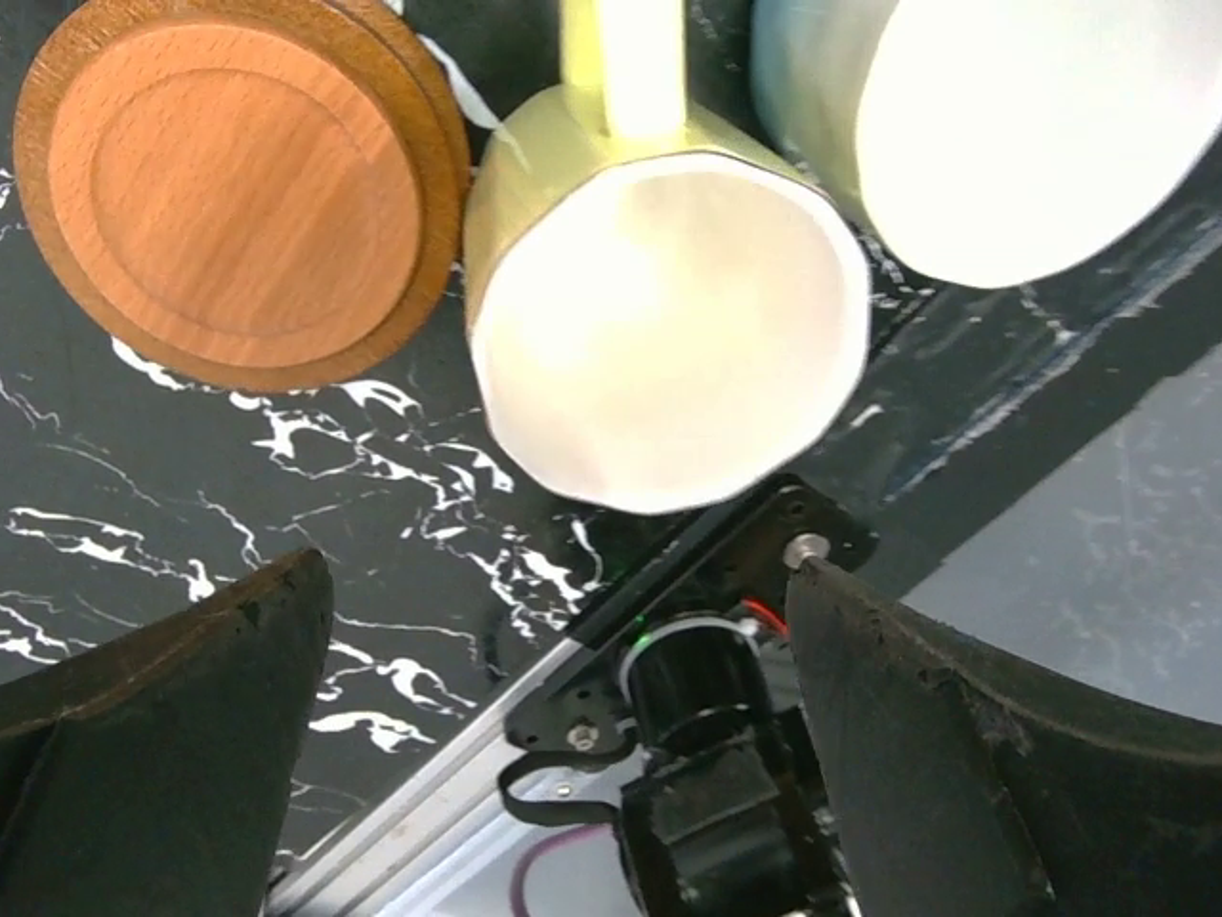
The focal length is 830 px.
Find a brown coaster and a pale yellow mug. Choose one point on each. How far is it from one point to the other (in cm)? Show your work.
Brown coaster: at (243, 157), depth ≈ 20.0 cm
Pale yellow mug: at (671, 272), depth ≈ 15.9 cm
Difference in the image plane ≈ 10.6 cm
Depth difference = 20.0 - 15.9 = 4.1 cm
Distance = √(difference in the image plane² + depth difference²) = √(10.6² + 4.1²) = 11.4 cm
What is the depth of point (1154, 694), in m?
0.509
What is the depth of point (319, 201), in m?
0.210
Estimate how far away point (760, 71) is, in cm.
22.7
